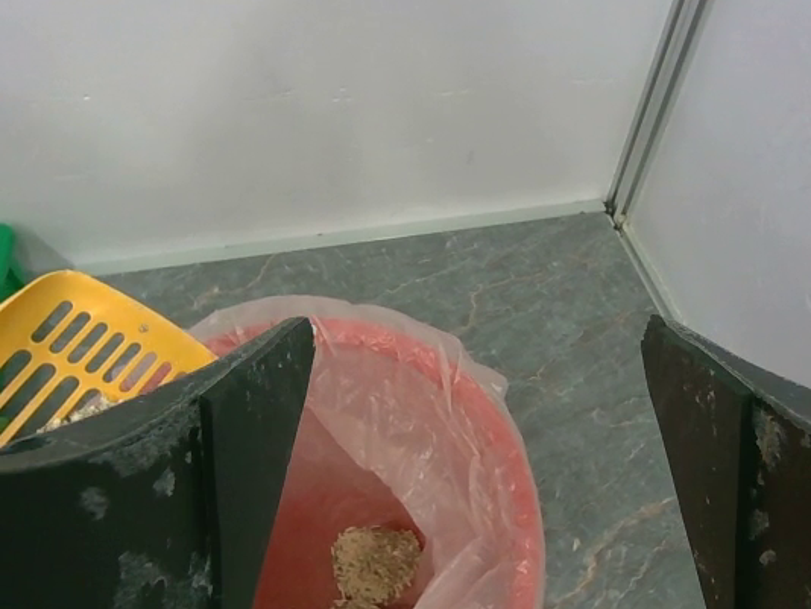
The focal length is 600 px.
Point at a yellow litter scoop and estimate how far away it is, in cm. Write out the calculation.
Position in the image: (79, 342)
Opposite edges: (60, 273), (106, 398)
Apparent size = sqrt((106 - 60)**2 + (398 - 273)**2) = 133 px
Real size ~ 5.6 cm
Distance = focal length * real size / apparent size = 600 * 5.6 / 133 = 25.3 cm
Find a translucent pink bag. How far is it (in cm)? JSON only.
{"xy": [410, 442], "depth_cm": 38.4}
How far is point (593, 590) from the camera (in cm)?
48.4
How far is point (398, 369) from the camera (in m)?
0.37
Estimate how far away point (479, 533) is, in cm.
31.5
